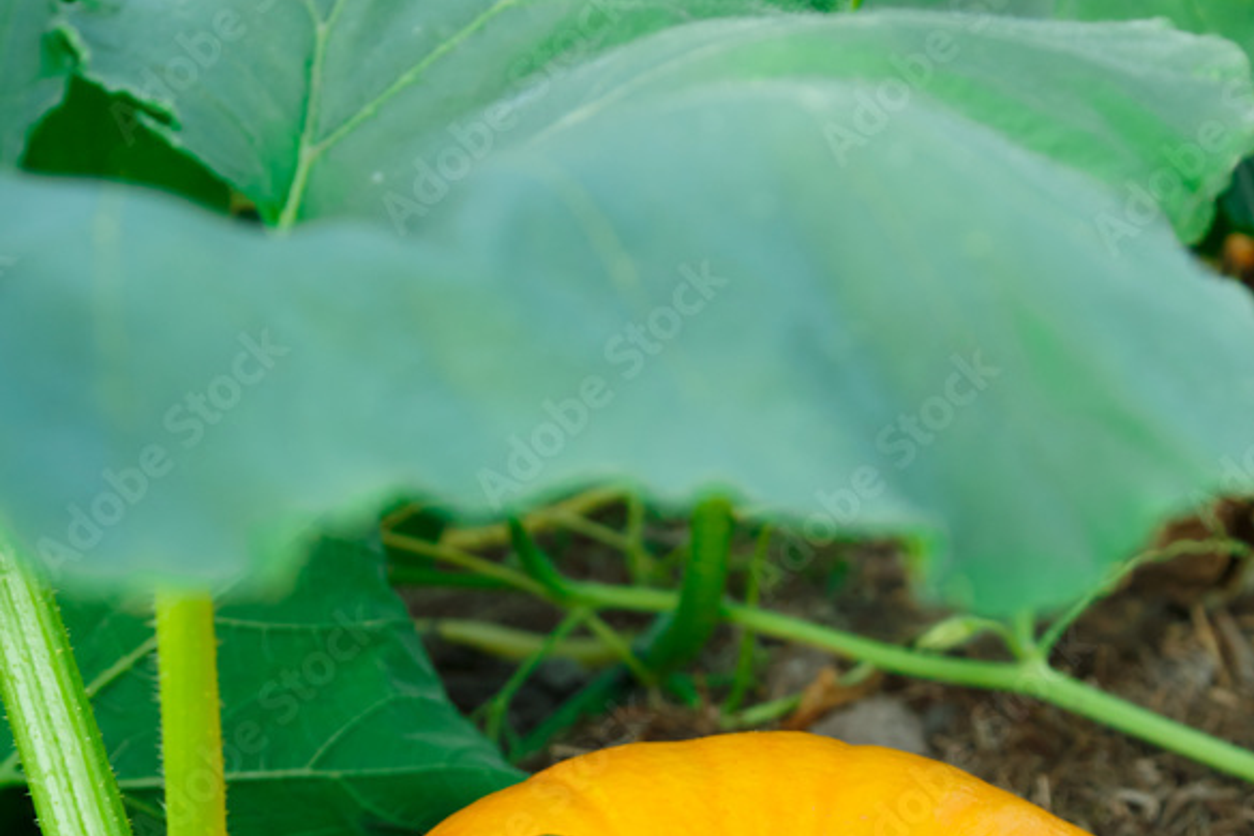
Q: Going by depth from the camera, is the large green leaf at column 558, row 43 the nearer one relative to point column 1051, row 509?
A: no
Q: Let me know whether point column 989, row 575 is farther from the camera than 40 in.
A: no
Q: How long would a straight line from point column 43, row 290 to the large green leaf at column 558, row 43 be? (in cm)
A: 21.2 cm
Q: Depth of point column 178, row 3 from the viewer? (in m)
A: 0.636 m
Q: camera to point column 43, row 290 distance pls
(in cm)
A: 49.9 cm
